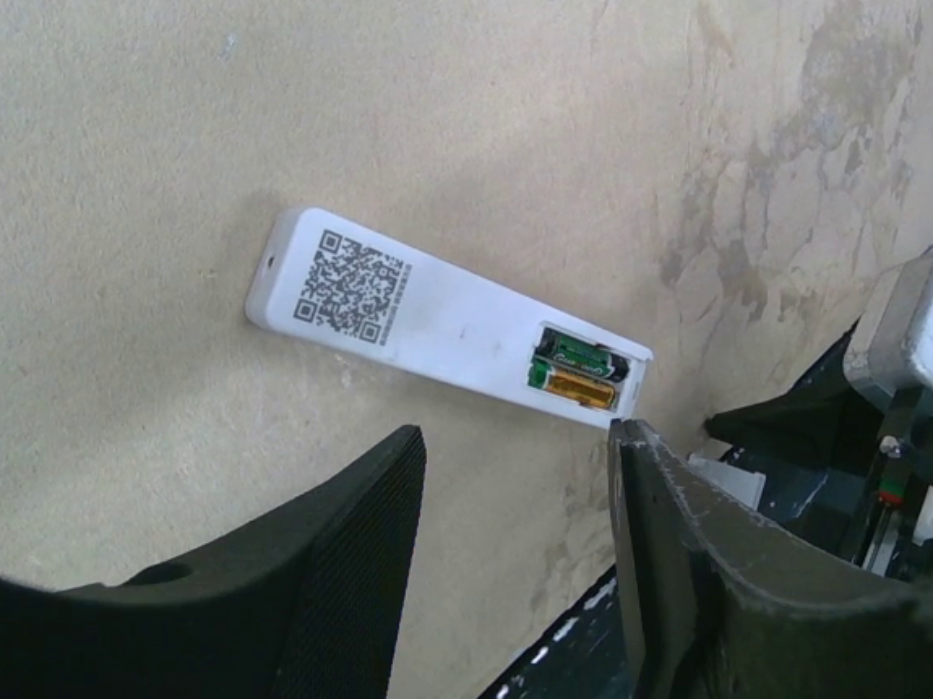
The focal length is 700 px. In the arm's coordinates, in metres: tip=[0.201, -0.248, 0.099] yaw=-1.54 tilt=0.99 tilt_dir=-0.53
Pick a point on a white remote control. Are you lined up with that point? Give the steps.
White remote control: at (422, 310)
Where the gripper would land, going straight down: (352, 378)
Offset right in the picture ≈ 0.013 m
Offset up in the picture ≈ 0.023 m
Picture right, in the arm's axes = (cos(yaw), sin(yaw)) = (cos(-1.54), sin(-1.54)) = (0.031, -1.000)
Picture up, in the arm's axes = (-sin(yaw), cos(yaw)) = (1.000, 0.031)
Move = offset right × picture right + offset up × picture up = 0.013 × (0.031, -1.000) + 0.023 × (1.000, 0.031) = (0.023, -0.012) m
Goal = tip + move = (0.201, -0.248) + (0.023, -0.012) = (0.224, -0.260) m
Length of the move = √(0.023² + (-0.012)²) = 0.026 m
Lined up (within 0.02 m)? 0.026 ≥ 0.02, so no
